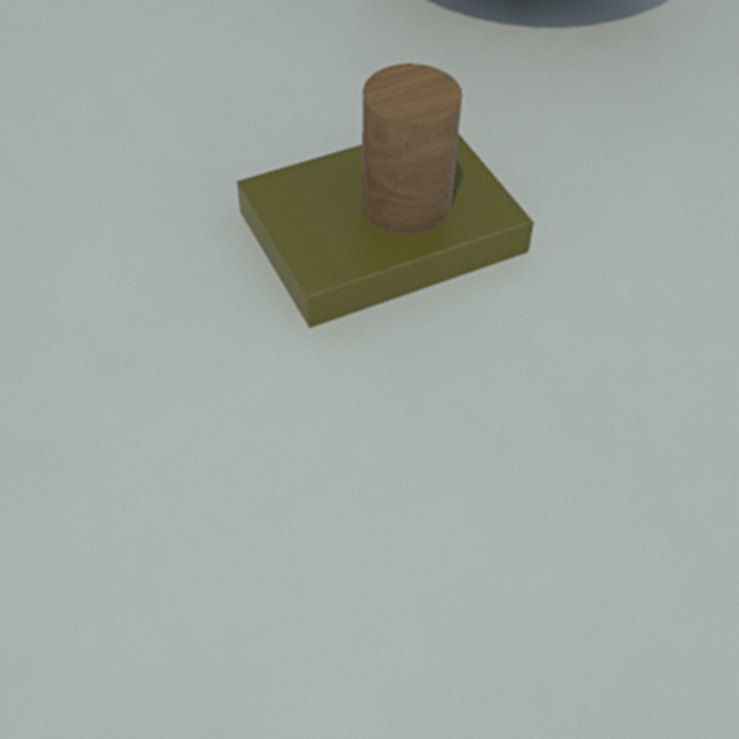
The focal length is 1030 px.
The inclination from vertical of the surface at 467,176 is 90°.
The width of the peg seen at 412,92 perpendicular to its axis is 1in.
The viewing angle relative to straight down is 39°.
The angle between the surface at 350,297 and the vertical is 0°.
